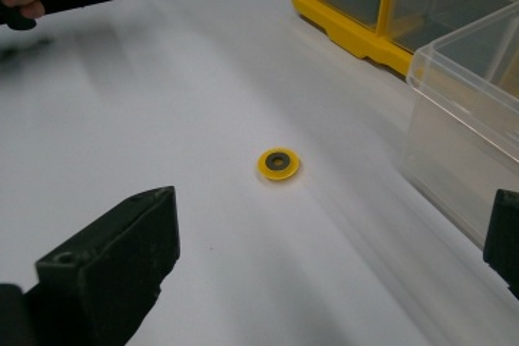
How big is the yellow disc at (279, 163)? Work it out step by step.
Real span ≈ 2.9 cm
Opposite edges: (258, 163), (299, 163)
Span in the image = 299 − 258 = 41 px
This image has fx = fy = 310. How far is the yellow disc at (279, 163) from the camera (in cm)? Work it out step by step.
Depth = focal length × real span / span in the image = 310 × 2.9 / 41 = 21.9 cm
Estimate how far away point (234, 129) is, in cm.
25.7
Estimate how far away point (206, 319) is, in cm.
16.5
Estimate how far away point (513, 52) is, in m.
0.171
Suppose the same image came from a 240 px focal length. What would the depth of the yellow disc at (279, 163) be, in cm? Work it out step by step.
Depth = focal length × real span / span in the image = 240 × 2.9 / 41 = 17.0 cm
